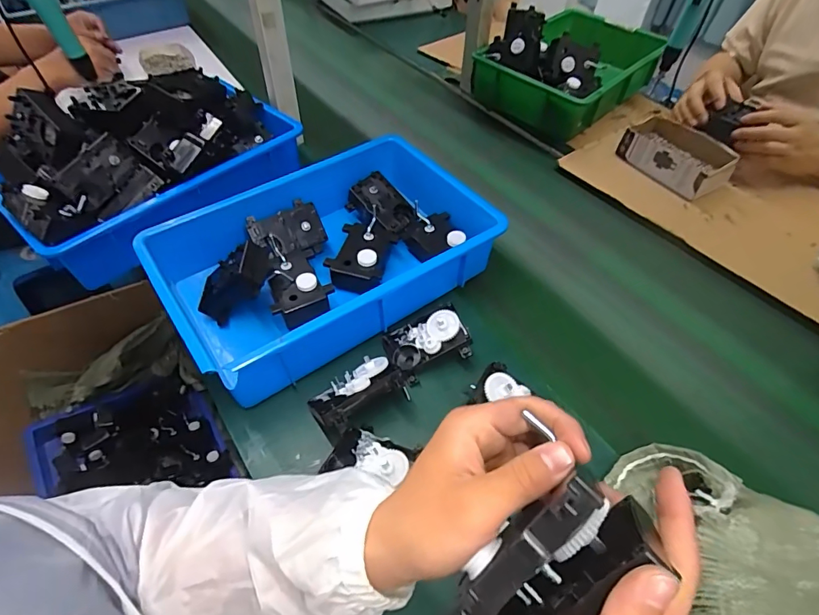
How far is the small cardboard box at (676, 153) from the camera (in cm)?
82.0
